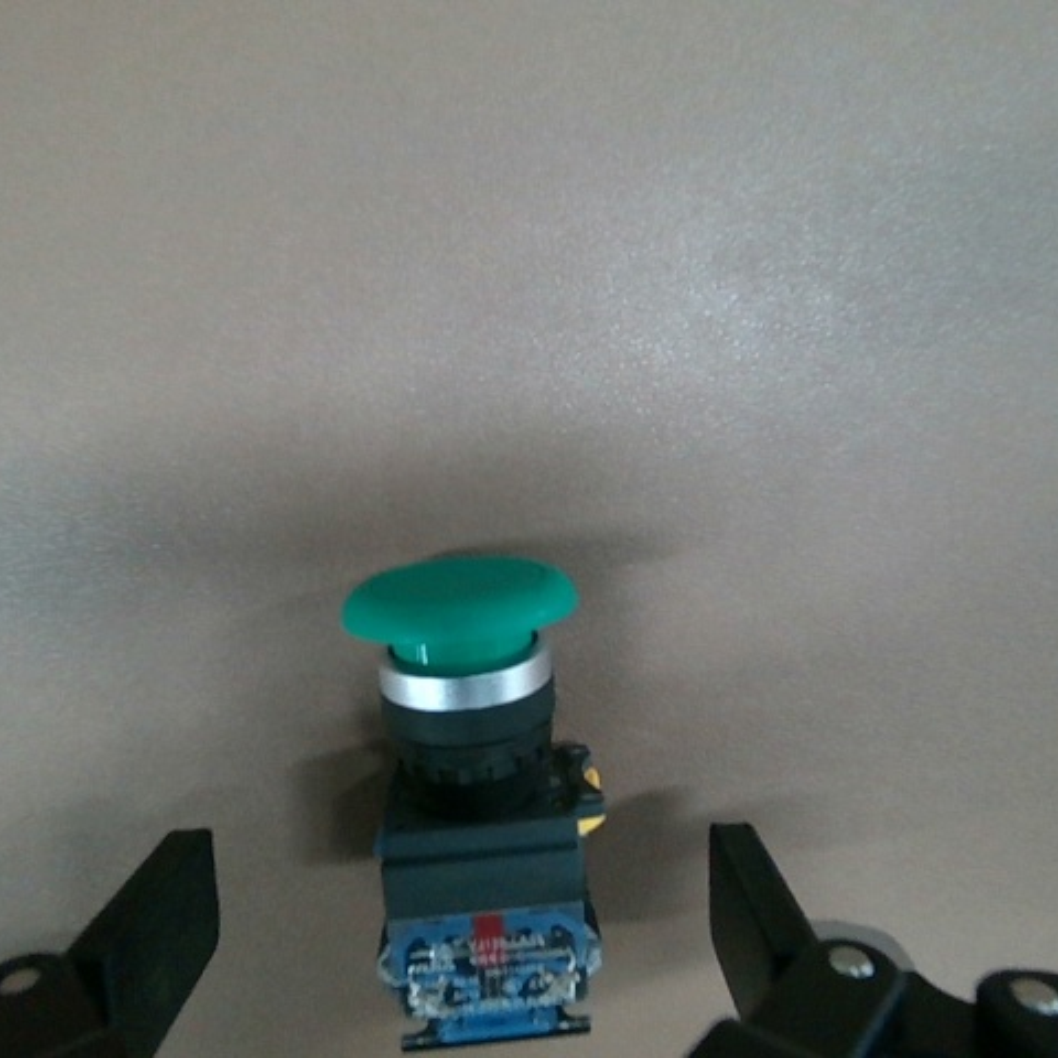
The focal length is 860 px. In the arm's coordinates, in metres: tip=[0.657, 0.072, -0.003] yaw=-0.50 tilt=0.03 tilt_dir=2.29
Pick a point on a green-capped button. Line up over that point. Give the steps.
Green-capped button: pixel (470, 772)
Going straight down, the gripper lands at: (462, 842)
Offset right in the image ~ 0.003 m
Offset up in the image ~ 0.021 m
Image right, in the arm's axes = (cos(yaw), sin(yaw)) = (cos(-0.50), sin(-0.50)) = (0.878, -0.479)
Image up, in the arm's axes = (-sin(yaw), cos(yaw)) = (0.479, 0.878)
Move = offset right * image right + offset up * image up = 0.003 * (0.878, -0.479) + 0.021 * (0.479, 0.878) = (0.013, 0.017) m
Target = tip + move = (0.657, 0.072) + (0.013, 0.017) = (0.670, 0.089) m
Length of the move = sqrt(0.013**2 + 0.017**2) = 0.021 m
Lined up before the move (within 0.02 m)? 0.021 >= 0.02, so no
